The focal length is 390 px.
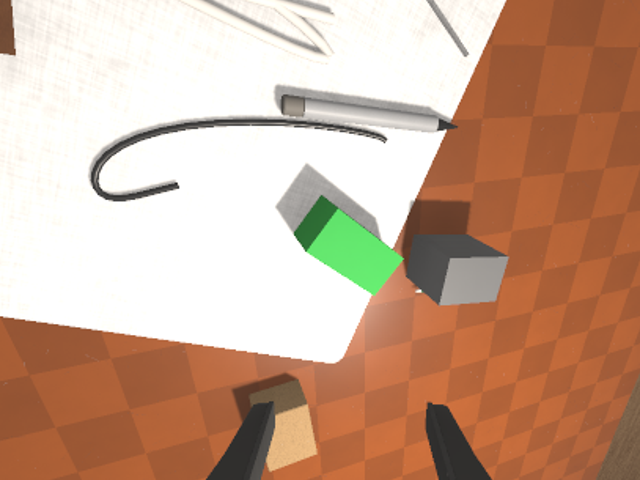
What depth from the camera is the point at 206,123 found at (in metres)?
0.281

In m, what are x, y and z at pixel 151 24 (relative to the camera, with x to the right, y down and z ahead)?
(-0.097, -0.124, 0.260)

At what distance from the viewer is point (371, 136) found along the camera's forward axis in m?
0.314

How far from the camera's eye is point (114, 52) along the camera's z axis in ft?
0.852

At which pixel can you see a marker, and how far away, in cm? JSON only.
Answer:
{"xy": [360, 114], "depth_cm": 29.7}

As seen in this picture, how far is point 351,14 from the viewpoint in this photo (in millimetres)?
288

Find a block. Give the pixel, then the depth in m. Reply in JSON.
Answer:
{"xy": [346, 246], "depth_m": 0.296}

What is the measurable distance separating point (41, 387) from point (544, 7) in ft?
1.628

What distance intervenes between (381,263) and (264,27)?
179 millimetres

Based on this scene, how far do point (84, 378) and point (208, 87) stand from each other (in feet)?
0.792

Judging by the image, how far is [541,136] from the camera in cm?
36.4

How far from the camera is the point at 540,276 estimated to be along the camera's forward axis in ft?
1.398

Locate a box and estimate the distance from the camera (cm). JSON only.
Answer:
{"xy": [288, 424], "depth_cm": 34.4}

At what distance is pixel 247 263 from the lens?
324 mm

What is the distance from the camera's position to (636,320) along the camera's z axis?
51.2 cm

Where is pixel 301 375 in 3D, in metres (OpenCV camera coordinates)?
(-0.017, 0.136, 0.377)
